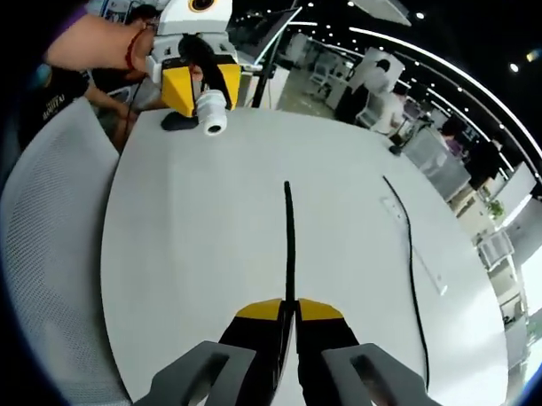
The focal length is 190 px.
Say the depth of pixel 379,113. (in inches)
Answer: 82.3 inches
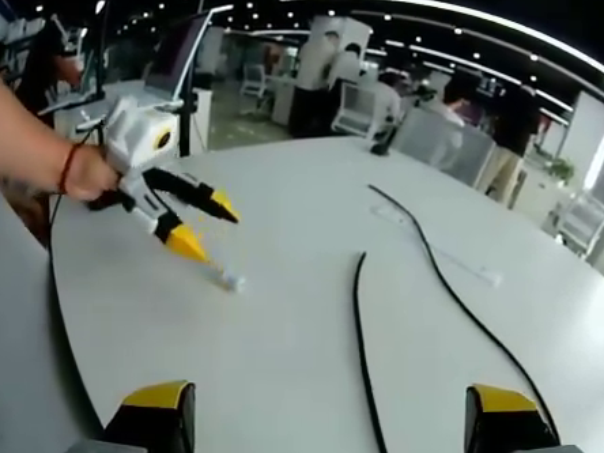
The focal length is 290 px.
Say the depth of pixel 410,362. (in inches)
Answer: 11.2 inches
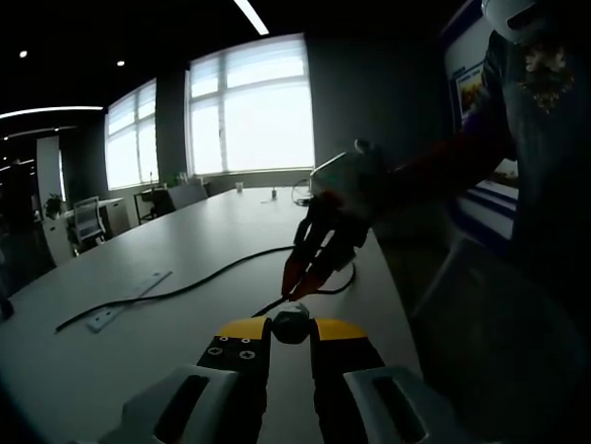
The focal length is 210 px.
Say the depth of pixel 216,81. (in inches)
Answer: 92.3 inches
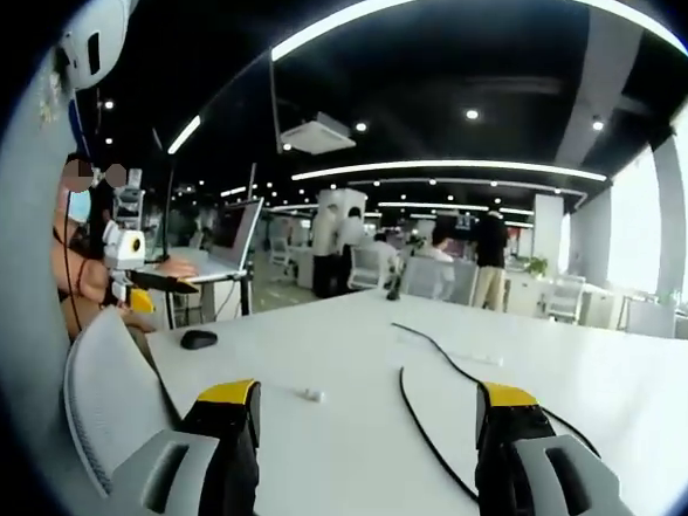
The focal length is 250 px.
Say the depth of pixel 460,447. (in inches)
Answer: 9.7 inches
